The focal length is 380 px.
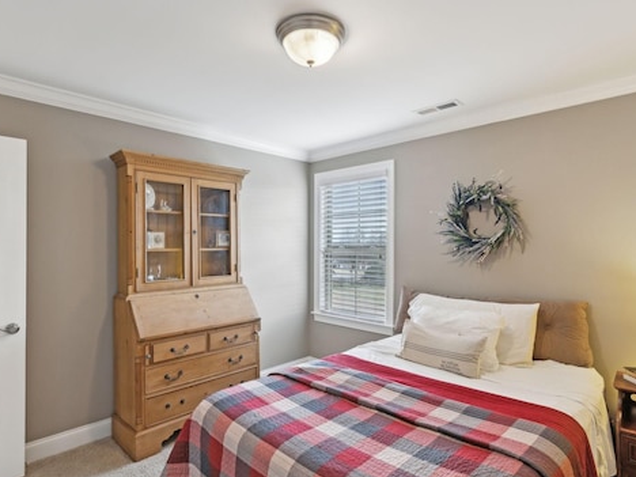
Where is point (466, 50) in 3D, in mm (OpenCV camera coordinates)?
(831, -1044, 2098)

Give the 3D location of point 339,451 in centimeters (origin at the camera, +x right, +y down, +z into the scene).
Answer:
(8, 81, 145)

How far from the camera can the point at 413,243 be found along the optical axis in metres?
3.50

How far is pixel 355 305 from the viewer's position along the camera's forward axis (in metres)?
4.01

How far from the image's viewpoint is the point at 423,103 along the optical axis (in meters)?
2.89

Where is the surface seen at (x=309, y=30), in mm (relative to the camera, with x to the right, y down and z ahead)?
(-39, -983, 1802)

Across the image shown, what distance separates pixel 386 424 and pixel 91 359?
2.34m

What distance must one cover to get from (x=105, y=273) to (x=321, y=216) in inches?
87.2

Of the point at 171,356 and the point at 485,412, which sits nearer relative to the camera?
the point at 485,412

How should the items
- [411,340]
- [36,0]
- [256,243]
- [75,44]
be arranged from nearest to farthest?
[36,0] < [75,44] < [411,340] < [256,243]

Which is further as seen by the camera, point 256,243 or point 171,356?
point 256,243

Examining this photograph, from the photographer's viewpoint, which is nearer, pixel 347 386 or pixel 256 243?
pixel 347 386

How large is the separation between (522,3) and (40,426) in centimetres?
378

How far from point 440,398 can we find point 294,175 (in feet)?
9.73

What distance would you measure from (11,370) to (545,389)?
10.3ft

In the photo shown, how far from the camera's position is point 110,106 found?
2.92 m

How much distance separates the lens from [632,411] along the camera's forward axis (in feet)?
7.20

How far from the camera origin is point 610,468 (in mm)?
1997

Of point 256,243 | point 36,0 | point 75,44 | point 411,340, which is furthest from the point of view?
point 256,243

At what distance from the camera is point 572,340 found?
244 centimetres

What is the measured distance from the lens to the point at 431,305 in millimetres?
2948

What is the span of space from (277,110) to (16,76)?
5.56ft

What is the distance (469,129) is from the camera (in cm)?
314
